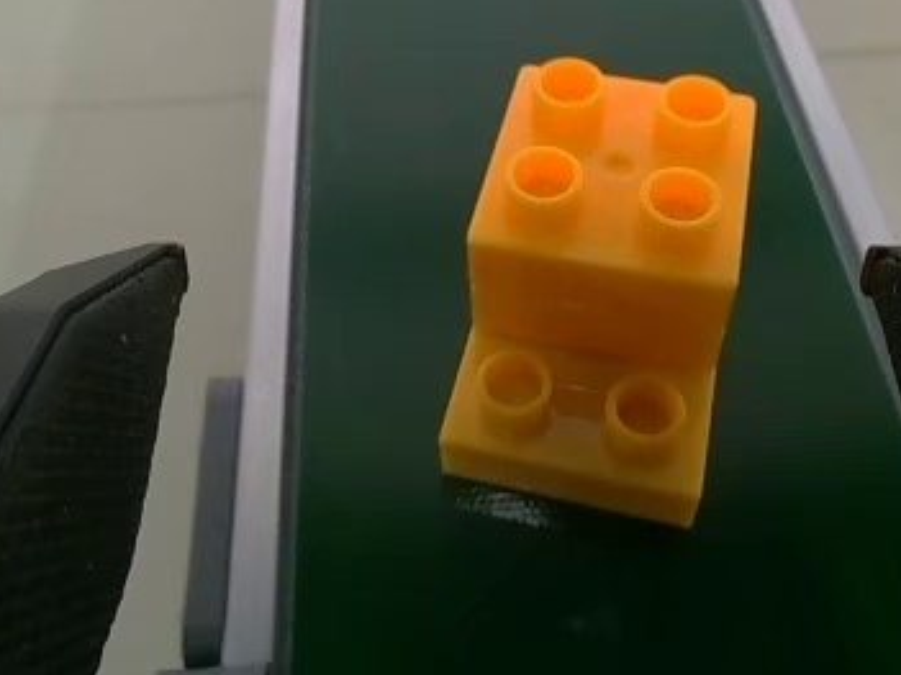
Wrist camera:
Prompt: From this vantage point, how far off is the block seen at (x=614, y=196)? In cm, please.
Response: 10.3 cm.

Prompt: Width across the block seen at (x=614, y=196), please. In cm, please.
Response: 2.7 cm.

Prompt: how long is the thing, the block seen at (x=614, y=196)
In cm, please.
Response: 4.7 cm.

